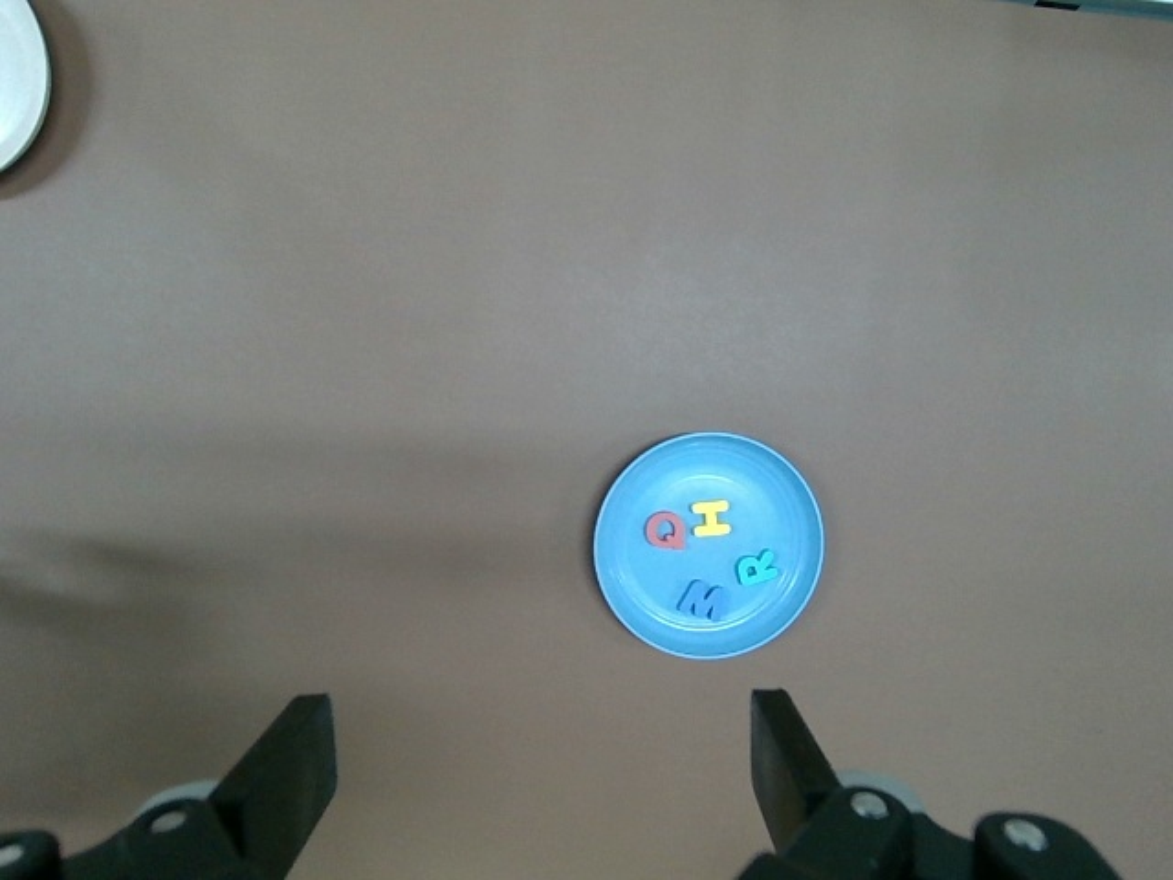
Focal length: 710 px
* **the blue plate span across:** 197 mm
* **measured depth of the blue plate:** 616 mm
